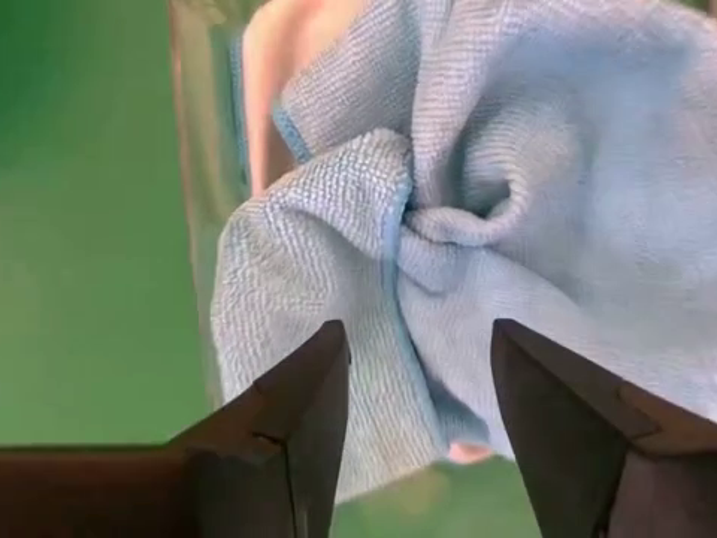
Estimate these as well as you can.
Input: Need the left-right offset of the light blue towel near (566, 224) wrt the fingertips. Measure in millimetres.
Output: 54 millimeters right
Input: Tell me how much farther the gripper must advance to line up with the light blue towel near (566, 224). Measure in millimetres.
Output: 62 millimeters
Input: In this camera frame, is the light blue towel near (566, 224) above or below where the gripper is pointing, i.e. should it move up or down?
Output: Up
